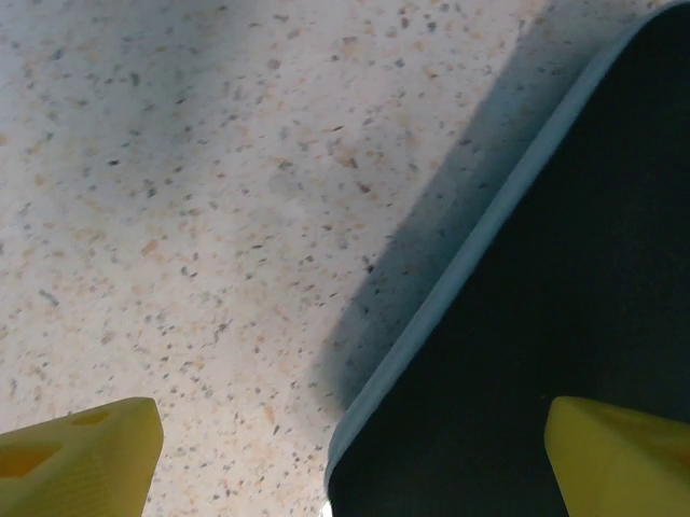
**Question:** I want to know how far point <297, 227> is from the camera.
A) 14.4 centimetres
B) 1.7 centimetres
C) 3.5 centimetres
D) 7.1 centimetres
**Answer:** A

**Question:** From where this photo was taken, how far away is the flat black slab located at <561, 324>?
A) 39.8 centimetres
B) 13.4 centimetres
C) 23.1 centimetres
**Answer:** B

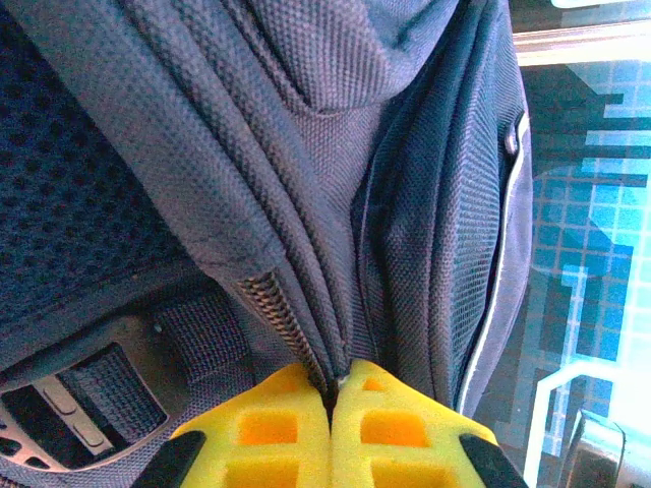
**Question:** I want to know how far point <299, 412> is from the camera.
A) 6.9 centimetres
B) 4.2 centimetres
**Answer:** A

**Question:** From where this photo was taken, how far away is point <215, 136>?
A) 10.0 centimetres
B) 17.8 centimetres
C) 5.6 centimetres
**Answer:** C

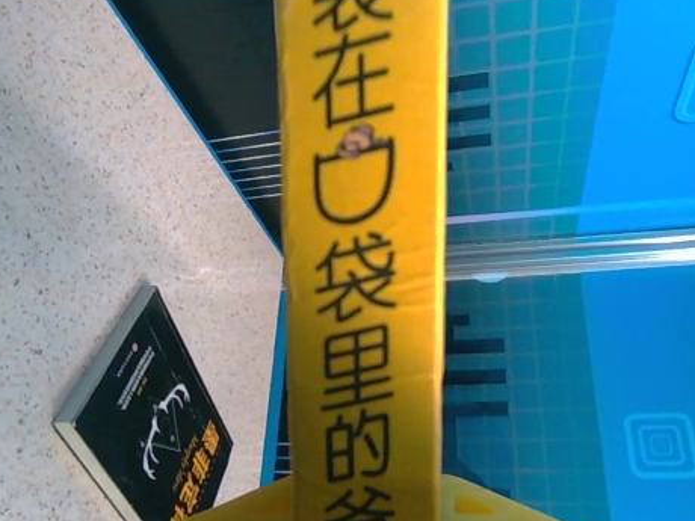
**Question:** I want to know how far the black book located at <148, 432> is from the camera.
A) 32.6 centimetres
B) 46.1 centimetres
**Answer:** B

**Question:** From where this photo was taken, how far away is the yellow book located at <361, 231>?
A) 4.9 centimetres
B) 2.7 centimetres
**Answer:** A

